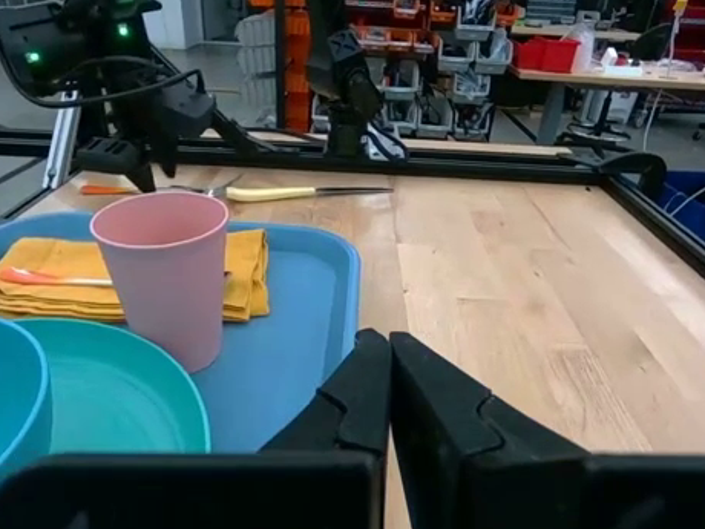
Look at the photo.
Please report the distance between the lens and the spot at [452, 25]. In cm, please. 215.1 centimeters from the camera.
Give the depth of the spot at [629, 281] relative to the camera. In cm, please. It's about 49.4 centimeters away.
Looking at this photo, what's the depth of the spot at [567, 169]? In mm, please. It's 718 millimeters away.
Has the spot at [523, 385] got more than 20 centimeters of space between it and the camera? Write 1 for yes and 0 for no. 1
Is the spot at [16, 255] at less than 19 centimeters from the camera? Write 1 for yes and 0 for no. 0
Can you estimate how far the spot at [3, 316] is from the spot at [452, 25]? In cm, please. 218.4 centimeters
